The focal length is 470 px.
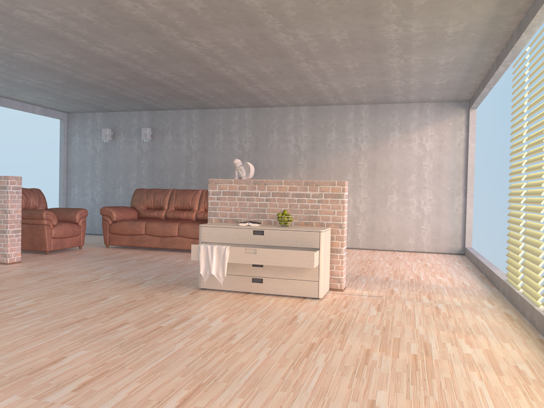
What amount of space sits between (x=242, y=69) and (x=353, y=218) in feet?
11.1

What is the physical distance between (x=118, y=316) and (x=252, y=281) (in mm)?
1292

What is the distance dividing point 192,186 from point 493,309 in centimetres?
615

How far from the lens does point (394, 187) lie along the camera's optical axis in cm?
789

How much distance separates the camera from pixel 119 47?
5106mm

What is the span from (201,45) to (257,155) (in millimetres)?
3663

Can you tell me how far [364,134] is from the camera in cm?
801

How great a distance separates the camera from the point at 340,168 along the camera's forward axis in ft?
26.7

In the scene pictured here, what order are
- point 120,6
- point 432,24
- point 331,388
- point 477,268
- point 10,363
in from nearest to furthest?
point 331,388, point 10,363, point 120,6, point 432,24, point 477,268

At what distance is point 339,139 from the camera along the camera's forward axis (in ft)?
26.7

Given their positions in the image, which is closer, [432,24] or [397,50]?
[432,24]

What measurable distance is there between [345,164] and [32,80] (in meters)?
5.03

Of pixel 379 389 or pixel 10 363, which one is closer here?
pixel 379 389

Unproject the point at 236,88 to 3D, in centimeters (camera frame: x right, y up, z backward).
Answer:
(-52, 172, -700)

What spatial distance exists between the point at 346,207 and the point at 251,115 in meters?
4.48

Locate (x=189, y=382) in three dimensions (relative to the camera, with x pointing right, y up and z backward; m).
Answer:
(-0.40, -0.86, -2.27)

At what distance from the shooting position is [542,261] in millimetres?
3402

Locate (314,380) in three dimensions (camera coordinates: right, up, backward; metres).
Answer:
(0.21, -0.87, -2.33)

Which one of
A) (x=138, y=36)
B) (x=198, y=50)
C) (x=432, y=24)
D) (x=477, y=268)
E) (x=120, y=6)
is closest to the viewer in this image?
(x=120, y=6)

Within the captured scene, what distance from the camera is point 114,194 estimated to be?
30.8ft

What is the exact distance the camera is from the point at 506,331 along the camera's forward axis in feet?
10.7

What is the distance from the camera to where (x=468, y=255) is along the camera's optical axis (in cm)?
707

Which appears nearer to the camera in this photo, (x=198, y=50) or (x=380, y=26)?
(x=380, y=26)
